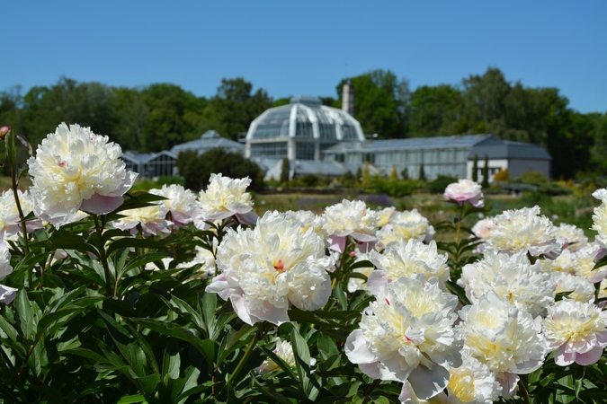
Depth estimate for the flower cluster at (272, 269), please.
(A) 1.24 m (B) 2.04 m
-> (A)
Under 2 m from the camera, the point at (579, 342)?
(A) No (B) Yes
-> (B)
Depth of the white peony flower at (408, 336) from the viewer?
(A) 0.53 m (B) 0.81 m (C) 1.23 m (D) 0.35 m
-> (C)
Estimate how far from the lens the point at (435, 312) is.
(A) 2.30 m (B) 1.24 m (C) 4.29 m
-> (B)
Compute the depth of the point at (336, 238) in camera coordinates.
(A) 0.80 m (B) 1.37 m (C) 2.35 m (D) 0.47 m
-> (B)
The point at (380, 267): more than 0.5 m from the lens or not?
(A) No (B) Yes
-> (B)
